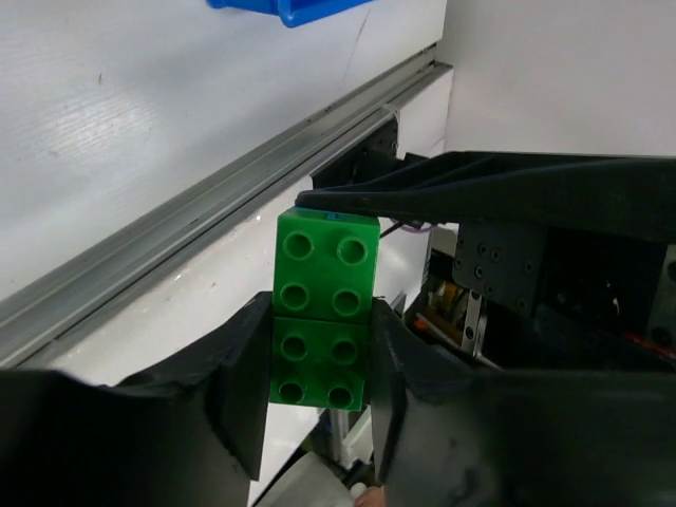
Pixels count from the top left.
I need to know: is the point at (365, 90) nearer the camera than the point at (292, 108) is?
[1] No
[2] Yes
Answer: 1
What's the camera depth reading for the point at (568, 319)?
[1] 14 centimeters
[2] 20 centimeters
Answer: 1
Between the point at (320, 316) and the point at (584, 119), which is at greater depth?
[1] the point at (584, 119)
[2] the point at (320, 316)
Answer: 1
Next, the distance between the point at (292, 108) and the point at (424, 479).
[1] 198 centimeters
[2] 92 centimeters
[3] 43 centimeters
Answer: 3
Say how far the point at (539, 261) is from the point at (320, 316).
[1] 4 centimeters
[2] 8 centimeters
Answer: 2
